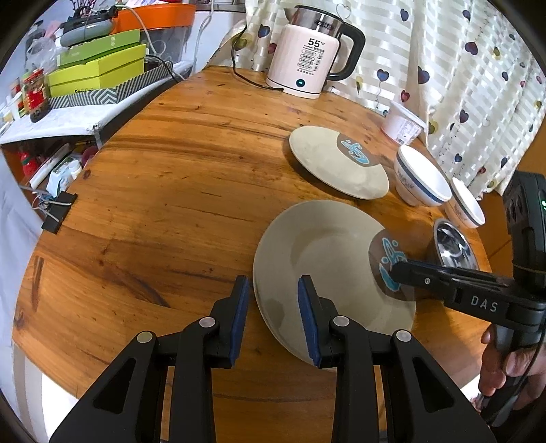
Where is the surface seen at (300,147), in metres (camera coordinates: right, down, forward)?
(0.037, -0.102, 0.249)

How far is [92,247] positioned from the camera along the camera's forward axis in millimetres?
130

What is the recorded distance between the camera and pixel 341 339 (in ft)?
0.227

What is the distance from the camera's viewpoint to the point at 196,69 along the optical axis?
519 mm

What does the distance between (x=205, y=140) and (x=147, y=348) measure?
9.43 inches

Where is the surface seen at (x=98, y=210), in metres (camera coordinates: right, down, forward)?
(-0.165, -0.017, 0.150)

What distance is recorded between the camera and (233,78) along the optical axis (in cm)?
42.0

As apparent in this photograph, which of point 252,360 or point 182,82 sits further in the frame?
point 182,82

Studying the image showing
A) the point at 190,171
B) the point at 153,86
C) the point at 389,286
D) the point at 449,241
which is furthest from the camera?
the point at 153,86

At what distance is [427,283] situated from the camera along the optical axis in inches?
5.03

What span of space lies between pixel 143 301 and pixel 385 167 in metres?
0.391

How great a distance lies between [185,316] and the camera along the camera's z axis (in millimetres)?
128

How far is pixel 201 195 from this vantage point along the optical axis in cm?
18.9

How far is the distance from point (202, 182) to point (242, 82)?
369 mm

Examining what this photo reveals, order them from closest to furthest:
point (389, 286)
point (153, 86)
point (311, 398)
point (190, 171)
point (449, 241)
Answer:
1. point (311, 398)
2. point (389, 286)
3. point (190, 171)
4. point (449, 241)
5. point (153, 86)

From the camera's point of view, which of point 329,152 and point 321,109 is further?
point 321,109

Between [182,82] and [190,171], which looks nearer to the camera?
[190,171]

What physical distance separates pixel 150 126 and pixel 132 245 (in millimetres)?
190

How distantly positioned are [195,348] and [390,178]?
358 mm

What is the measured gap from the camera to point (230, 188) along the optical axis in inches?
7.96

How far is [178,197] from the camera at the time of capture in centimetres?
18.1

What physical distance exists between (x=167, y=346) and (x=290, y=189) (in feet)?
0.619

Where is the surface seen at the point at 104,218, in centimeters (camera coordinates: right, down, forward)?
(-15.3, -0.9, 14.8)
